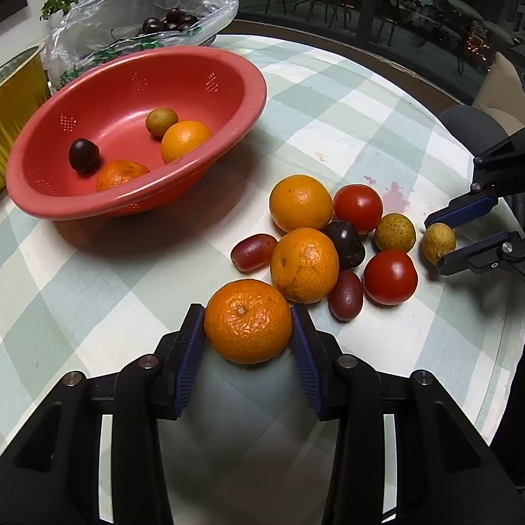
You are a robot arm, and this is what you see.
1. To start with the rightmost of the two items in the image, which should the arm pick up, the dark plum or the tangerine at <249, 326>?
The dark plum
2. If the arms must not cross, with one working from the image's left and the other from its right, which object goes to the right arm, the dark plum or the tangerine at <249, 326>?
The dark plum
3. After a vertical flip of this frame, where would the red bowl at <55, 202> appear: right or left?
Left
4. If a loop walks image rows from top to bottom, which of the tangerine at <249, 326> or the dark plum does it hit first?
The dark plum
